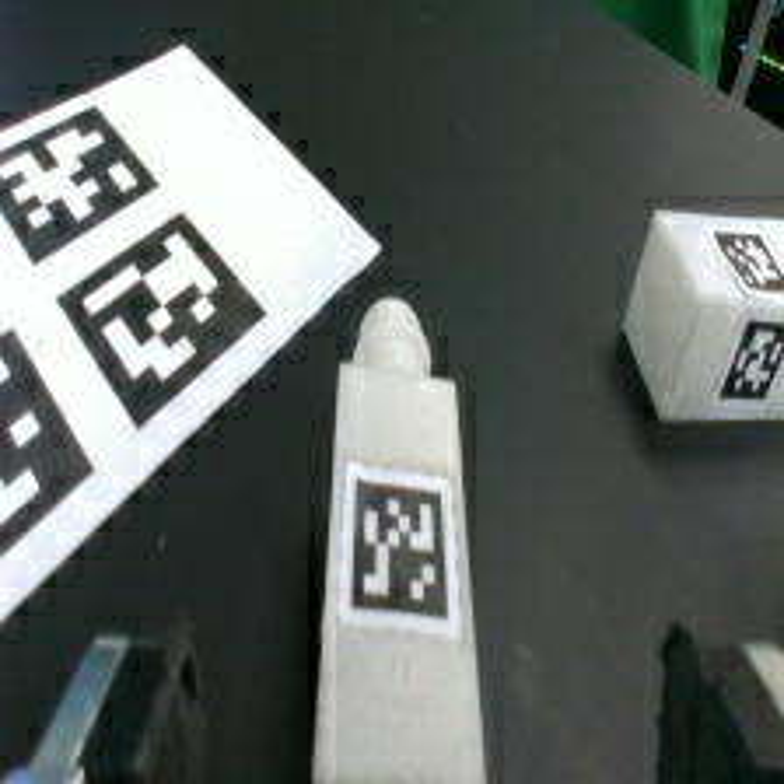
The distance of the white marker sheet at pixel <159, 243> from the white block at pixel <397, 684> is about 15 centimetres.
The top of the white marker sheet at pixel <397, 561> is 3 centimetres above the work surface.
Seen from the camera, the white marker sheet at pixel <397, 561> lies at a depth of 11 centimetres.
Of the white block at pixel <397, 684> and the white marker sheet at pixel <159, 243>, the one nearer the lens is the white block.
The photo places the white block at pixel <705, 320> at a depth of 18 centimetres.
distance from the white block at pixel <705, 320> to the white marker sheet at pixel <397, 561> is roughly 12 centimetres
